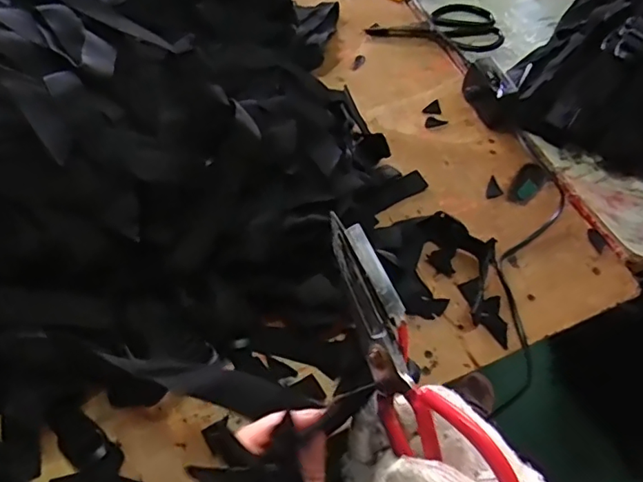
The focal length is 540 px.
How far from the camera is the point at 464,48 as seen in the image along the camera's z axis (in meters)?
0.697

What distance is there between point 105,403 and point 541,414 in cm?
96.1

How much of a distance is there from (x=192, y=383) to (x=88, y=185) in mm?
171

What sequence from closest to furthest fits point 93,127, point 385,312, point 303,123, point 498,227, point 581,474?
point 385,312 → point 93,127 → point 303,123 → point 498,227 → point 581,474

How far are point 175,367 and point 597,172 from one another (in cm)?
49.0

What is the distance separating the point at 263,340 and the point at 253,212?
11.6 centimetres

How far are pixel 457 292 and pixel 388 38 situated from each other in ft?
1.188

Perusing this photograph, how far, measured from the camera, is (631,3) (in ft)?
1.956

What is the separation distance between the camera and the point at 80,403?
0.440m

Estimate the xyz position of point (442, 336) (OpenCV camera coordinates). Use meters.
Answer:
(0.113, 0.090, 0.507)

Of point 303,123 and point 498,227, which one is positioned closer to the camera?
point 303,123

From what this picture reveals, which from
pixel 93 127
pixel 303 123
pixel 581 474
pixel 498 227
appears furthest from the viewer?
pixel 581 474

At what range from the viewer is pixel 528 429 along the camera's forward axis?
1.111m

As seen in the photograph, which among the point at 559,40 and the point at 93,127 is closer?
the point at 93,127

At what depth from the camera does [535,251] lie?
563 mm

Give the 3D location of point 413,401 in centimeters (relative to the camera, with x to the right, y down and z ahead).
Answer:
(4.9, 8.6, 28.7)

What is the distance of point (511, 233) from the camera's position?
57.2 cm

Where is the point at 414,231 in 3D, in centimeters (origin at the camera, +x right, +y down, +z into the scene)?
(9.5, -0.9, 55.2)

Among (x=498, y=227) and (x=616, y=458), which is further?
(x=616, y=458)

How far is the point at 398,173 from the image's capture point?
23.17 inches

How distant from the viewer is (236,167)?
1.526 feet

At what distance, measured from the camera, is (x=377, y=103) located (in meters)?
0.657

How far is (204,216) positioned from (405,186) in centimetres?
23.4
